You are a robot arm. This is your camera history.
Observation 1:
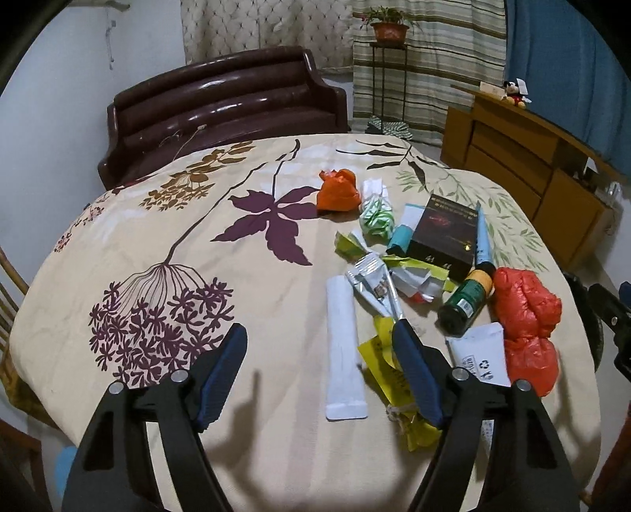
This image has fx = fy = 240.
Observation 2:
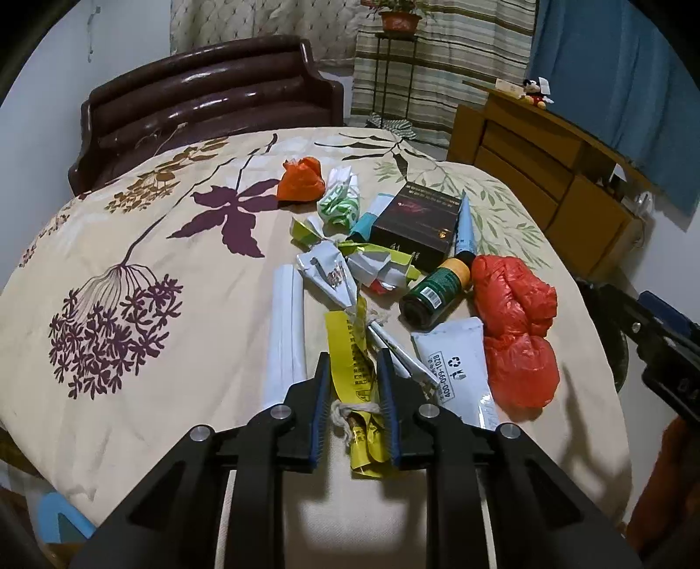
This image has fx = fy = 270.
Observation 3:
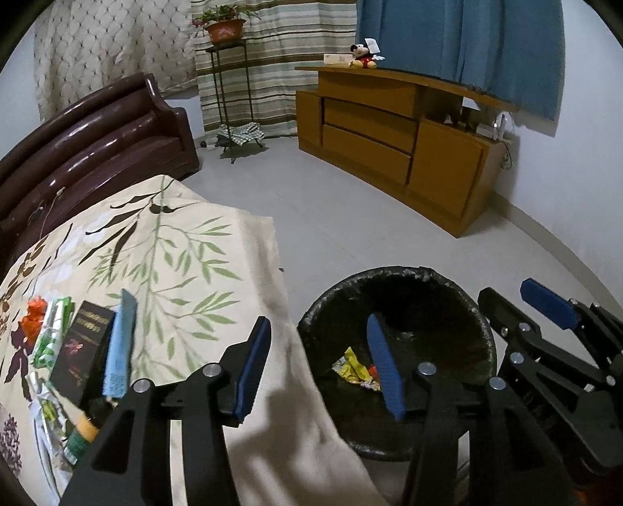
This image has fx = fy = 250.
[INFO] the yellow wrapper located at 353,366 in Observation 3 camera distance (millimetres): 309
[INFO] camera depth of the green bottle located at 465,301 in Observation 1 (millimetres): 136
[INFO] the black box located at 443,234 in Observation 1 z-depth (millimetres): 181
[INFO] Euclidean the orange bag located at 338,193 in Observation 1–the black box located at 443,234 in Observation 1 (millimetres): 100
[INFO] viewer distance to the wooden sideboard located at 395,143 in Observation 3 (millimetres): 1094
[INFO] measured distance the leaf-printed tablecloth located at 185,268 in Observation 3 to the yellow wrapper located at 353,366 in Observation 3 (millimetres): 246
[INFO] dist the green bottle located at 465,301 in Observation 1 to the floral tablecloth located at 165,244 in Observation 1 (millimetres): 277
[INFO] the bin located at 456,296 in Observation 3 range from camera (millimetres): 282
